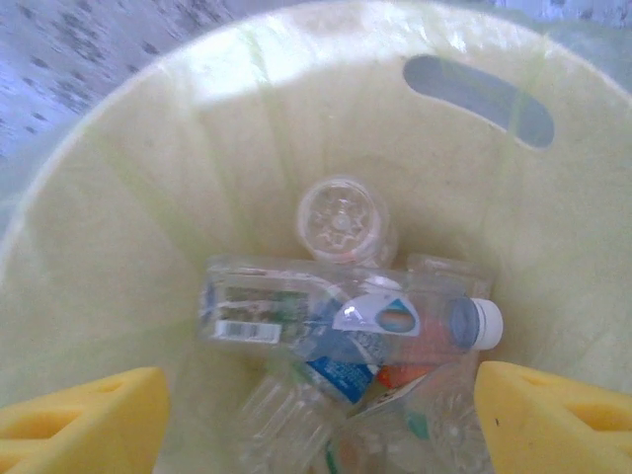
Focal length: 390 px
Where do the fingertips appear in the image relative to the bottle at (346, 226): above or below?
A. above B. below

B

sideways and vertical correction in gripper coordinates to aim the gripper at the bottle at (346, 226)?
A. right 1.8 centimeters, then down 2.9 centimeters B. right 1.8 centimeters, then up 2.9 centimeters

A

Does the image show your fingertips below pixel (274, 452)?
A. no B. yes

A

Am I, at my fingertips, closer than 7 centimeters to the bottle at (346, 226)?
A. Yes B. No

B

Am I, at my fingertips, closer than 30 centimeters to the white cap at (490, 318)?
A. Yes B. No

A

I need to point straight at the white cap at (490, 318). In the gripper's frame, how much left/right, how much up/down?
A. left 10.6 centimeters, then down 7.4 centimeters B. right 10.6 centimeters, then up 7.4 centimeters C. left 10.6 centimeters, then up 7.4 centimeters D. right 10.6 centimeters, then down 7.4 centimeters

D

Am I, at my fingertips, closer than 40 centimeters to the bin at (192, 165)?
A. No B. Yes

B

